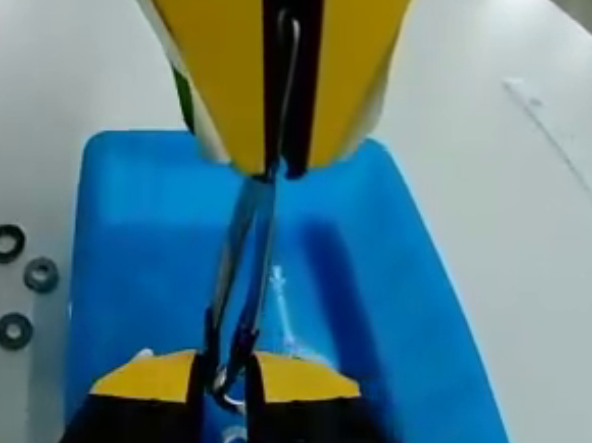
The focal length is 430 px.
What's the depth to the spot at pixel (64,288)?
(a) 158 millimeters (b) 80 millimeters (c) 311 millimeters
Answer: (a) 158 millimeters
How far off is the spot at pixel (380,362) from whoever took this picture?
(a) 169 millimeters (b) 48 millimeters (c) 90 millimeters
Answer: (a) 169 millimeters
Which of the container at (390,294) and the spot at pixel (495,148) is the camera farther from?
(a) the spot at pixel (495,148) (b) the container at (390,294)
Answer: (a) the spot at pixel (495,148)
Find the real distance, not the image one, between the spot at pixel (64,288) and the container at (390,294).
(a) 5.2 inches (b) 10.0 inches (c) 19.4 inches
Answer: (a) 5.2 inches
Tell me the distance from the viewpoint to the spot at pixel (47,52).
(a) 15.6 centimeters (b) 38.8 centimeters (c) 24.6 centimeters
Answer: (c) 24.6 centimeters
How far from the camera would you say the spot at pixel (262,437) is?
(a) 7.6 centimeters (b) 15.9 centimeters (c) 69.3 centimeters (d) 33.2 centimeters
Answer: (a) 7.6 centimeters
